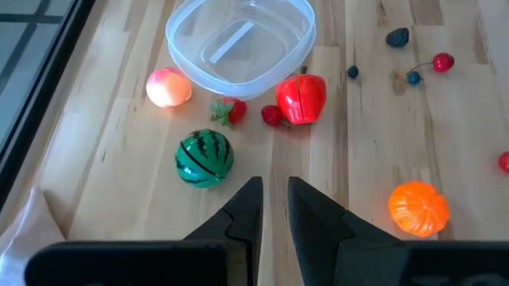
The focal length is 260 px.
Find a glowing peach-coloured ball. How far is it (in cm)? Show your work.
Location: (169, 84)
Opposite edges: (146, 89), (191, 84)
Size in pixels = √((191 - 146)² + (89 - 84)²) = 45 px
Physical size ≈ 5.4 cm
Depth = focal length × physical size / size in pixels = 260 × 5.4 / 45 = 31.2 cm
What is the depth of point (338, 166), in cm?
29.3
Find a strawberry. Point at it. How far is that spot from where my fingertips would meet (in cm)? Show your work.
Where the fingertips would meet: at (280, 190), depth ≈ 11.0 cm
Strawberry: at (228, 108), depth ≈ 30.0 cm
Ahead = object depth - fingertip depth = 30.0 - 11.0 = 19.0 cm
Right of the fingertips ≈ -4.2 cm
Down from the fingertips ≈ -6.2 cm
Distance = √(ahead² + right² + down²) = √(19.0² + (-4.2)² + (-6.2)²) = 20.4 cm
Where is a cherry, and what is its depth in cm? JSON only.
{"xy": [442, 59], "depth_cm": 31.4}
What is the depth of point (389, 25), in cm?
35.9
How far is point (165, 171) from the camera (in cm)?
30.7
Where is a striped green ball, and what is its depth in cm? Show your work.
Location: (203, 154)
Opposite edges: (175, 158), (233, 158)
Size in pixels = 233 - 175 = 58 px
Physical size ≈ 5.8 cm
Depth = focal length × physical size / size in pixels = 260 × 5.8 / 58 = 26.0 cm
